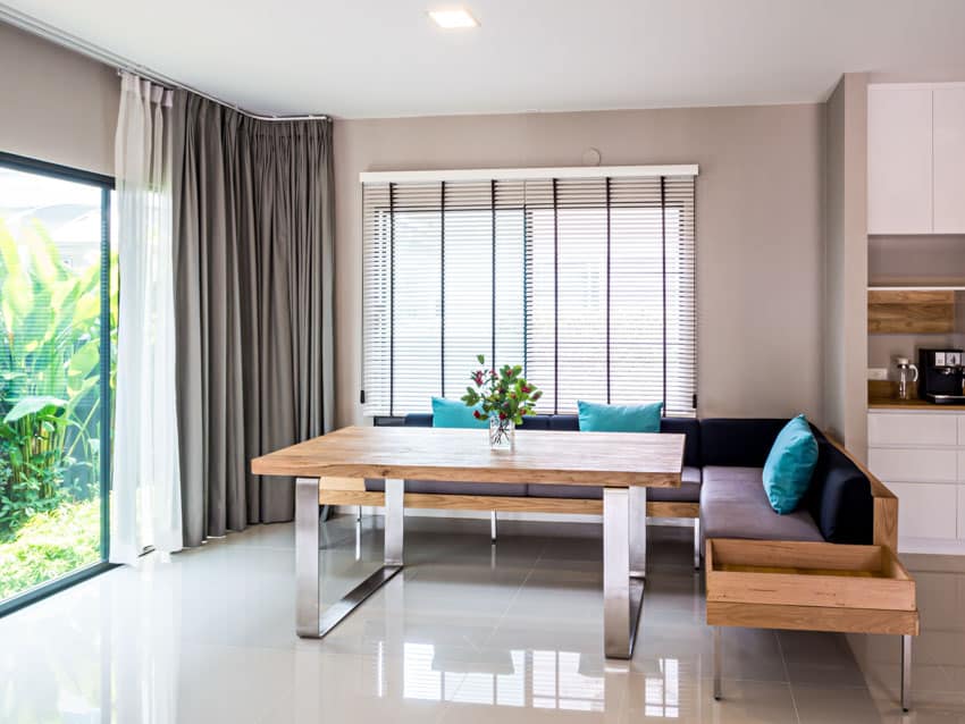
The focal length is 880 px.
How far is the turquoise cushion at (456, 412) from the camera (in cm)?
544.5
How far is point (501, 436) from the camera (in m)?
3.988
